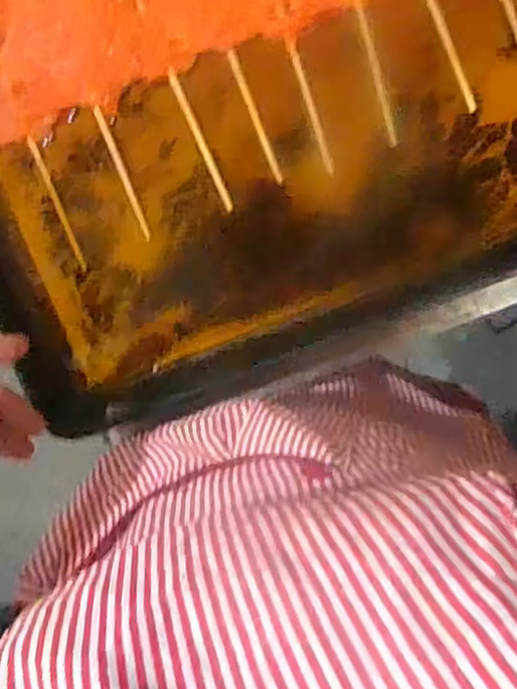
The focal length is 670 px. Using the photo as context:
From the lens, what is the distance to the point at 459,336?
0.701 m

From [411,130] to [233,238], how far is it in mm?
151

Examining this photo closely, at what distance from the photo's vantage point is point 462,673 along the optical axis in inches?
8.22

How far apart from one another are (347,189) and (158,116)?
5.72 inches

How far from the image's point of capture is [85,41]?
1.416 feet

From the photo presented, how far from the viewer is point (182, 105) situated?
0.448m

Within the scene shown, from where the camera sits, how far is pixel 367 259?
1.606ft

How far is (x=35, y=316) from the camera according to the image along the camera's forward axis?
0.497 metres

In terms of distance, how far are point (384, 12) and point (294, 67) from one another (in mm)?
73

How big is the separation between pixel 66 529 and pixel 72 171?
0.786 ft

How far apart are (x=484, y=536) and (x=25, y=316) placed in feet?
1.201

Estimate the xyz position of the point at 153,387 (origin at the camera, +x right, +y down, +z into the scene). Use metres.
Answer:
(-0.074, 0.024, 0.489)

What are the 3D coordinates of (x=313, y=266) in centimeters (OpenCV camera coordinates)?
(4.0, -6.2, 49.2)

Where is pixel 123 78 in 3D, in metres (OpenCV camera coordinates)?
(-0.094, -0.187, 0.441)

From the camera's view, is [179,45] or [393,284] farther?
[393,284]

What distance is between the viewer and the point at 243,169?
467 mm

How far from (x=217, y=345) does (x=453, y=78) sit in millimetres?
254

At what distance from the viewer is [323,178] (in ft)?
1.543

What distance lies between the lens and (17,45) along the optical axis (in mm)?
430
